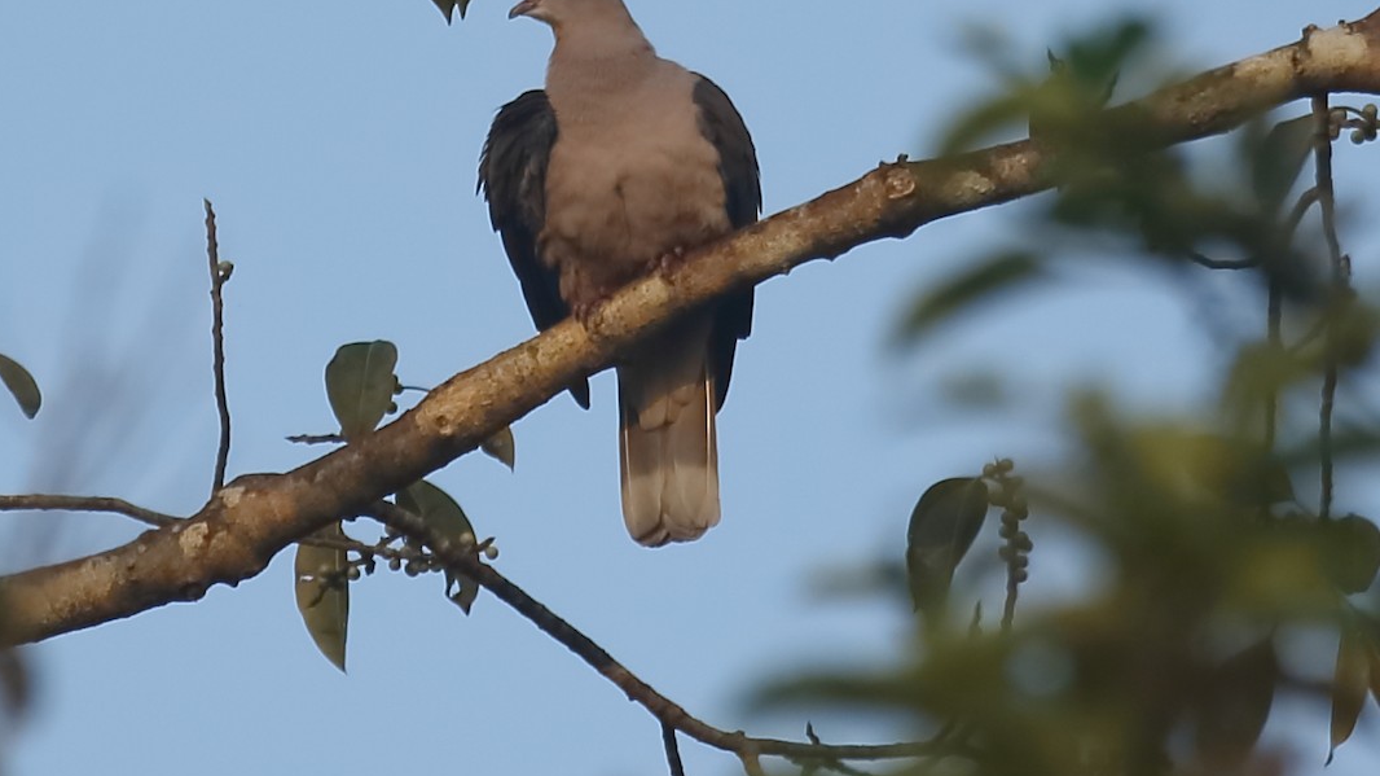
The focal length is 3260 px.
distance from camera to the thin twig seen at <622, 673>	6.5 feet
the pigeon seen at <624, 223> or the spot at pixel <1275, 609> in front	the spot at pixel <1275, 609>
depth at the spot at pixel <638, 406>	9.0 feet
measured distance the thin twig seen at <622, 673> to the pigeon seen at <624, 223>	2.1 feet
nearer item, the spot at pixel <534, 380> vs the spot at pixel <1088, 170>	the spot at pixel <1088, 170>
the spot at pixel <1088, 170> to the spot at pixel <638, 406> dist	4.8 feet
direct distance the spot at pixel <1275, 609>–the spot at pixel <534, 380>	2.9 feet
